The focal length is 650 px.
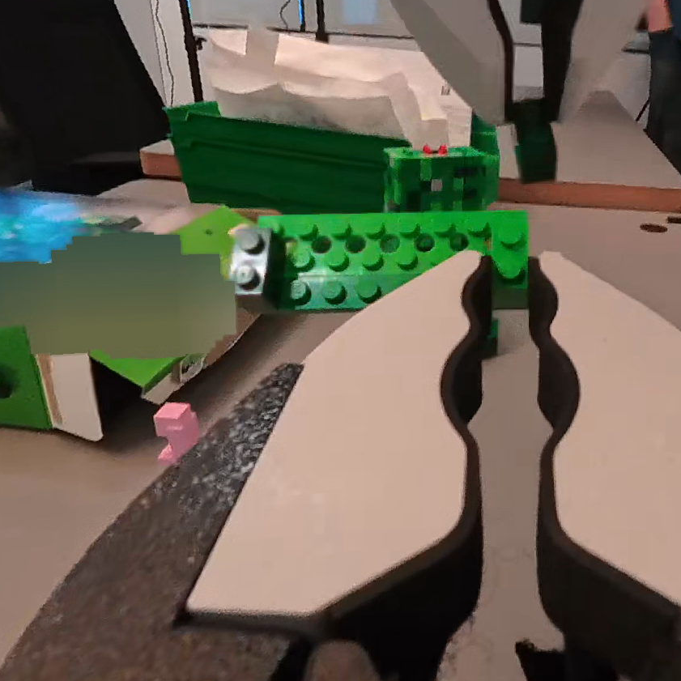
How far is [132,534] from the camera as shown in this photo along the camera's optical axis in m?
0.080

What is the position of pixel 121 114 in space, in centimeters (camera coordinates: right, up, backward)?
(-42.8, 49.6, -155.3)

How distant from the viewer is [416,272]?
148 mm

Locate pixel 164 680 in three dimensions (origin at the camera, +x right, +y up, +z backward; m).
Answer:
(-0.014, -0.030, -0.065)

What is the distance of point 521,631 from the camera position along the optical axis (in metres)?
0.272

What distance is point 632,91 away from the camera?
353.7cm

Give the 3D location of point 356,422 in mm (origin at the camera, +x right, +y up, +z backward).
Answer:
(4, -10, -88)

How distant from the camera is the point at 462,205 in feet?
1.485

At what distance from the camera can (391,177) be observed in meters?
0.450

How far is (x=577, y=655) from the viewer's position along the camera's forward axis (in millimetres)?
258

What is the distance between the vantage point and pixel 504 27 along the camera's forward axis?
11.9 cm

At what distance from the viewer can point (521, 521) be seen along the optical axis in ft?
1.075
